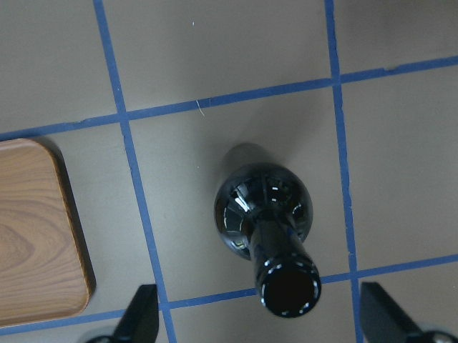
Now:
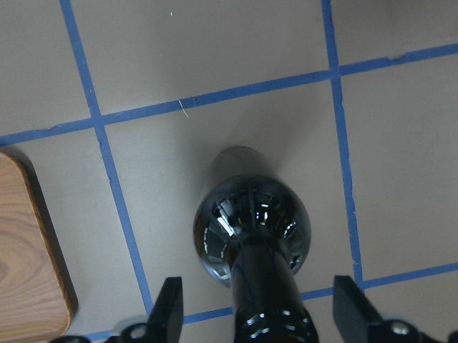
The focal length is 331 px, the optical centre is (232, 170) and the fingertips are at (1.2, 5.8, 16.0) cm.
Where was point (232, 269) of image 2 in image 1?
[251, 235]
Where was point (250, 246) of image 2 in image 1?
[265, 217]
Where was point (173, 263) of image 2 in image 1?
[184, 248]
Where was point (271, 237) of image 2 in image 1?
[281, 211]
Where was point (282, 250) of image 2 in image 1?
[290, 222]
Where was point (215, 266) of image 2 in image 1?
[233, 239]
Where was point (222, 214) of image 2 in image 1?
[239, 195]
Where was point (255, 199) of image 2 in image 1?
[267, 182]
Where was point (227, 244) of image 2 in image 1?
[243, 218]
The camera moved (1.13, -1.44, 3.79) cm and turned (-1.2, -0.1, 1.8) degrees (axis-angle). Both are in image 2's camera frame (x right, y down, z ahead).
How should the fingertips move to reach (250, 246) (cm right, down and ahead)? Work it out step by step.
Same point in image 1: (265, 217)
Lens distortion: small
With the camera's turn undone = (265, 217) rotated by (1.2, 0.1, -1.8) degrees = (267, 209)
Parallax in y = 209 − 246 = -37 px
Pixels from centre = 209 − 170 = 39 px
Depth = (focal length × move down − pixels from centre × move ahead) / parallax = (331 × (-1.44) − 39 × 3.79) / (-37) = (-476.64 − 147.81) / (-37) = -624.45 / (-37) = 16.9 cm
Right of the camera = (x − centre x) × depth / focal length = (250 − 232) × 16.9 / 331 = 0.9 cm
Down from the camera = (y − centre y) × depth / focal length = (246 − 170) × 16.9 / 331 = 3.9 cm
From the fingertips = (right, down, depth) − fingertips = (0.9, 3.9, 16.9) − (1.2, 5.8, 16.0) = (-0.3, -1.9, 0.9) cm
Between the fingers? no
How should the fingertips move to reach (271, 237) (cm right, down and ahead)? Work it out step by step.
Same point in image 1: (281, 211)
Lens distortion: small
With the camera's turn undone = (281, 211) rotated by (1.2, 0.1, -1.8) degrees = (283, 202)
Parallax in y = 202 − 237 = -35 px
Pixels from centre = 202 − 170 = 32 px
Depth = (focal length × move down − pixels from centre × move ahead) / parallax = (331 × (-1.44) − 32 × 3.79) / (-35) = (-476.64 − 121.28) / (-35) = -597.92 / (-35) = 17.1 cm
Right of the camera = (x − centre x) × depth / focal length = (271 − 232) × 17.1 / 331 = 2.0 cm
Down from the camera = (y − centre y) × depth / focal length = (237 − 170) × 17.1 / 331 = 3.5 cm
From the fingertips = (right, down, depth) − fingertips = (2.0, 3.5, 17.1) − (1.2, 5.8, 16.0) = (0.8, -2.3, 1.1) cm
Between the fingers? no
